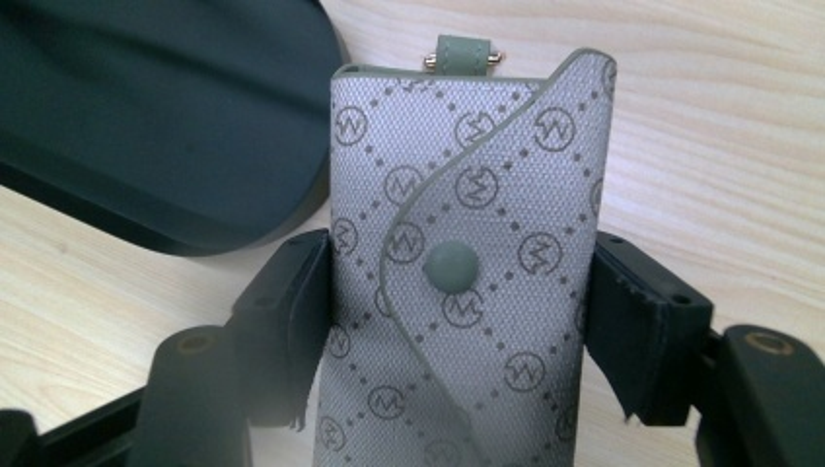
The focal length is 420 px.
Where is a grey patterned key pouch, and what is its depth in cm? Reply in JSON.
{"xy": [467, 263], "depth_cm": 7.3}
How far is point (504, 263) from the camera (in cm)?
7.4
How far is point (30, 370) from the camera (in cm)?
24.3
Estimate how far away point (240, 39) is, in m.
0.220
